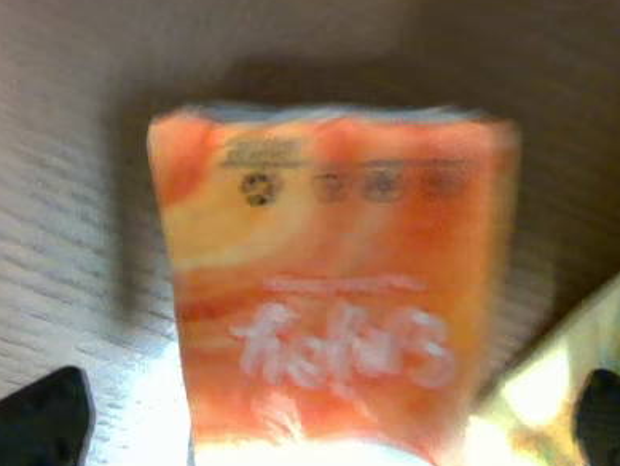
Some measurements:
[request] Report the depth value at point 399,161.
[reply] Approximately 3.0 inches.
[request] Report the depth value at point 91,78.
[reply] Approximately 4.0 inches.
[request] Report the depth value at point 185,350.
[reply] Approximately 3.4 inches.
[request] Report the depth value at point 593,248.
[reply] Approximately 4.3 inches.
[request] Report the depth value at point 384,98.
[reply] Approximately 4.0 inches.
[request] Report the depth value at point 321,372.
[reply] Approximately 3.4 inches.
